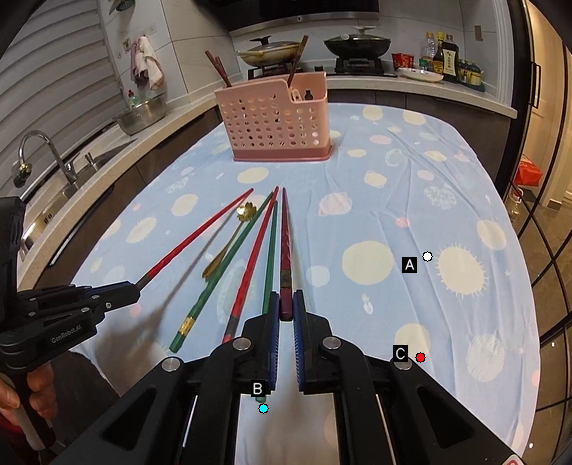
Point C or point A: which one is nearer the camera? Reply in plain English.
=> Should be point C.
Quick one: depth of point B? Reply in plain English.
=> Approximately 14 centimeters.
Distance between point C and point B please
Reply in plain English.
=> I get 13 centimeters.
